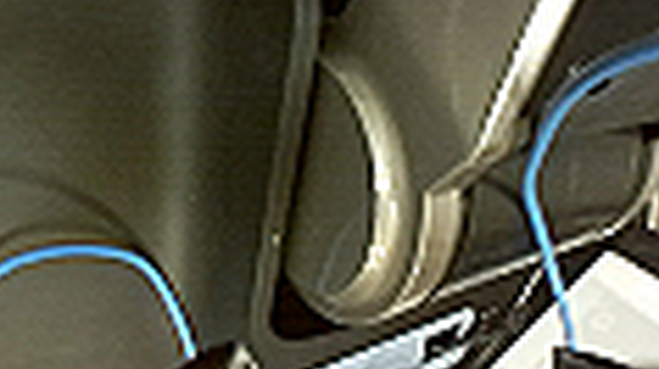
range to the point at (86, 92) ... 0.173m
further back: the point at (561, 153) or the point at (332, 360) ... the point at (332, 360)
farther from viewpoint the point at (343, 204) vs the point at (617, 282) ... the point at (617, 282)
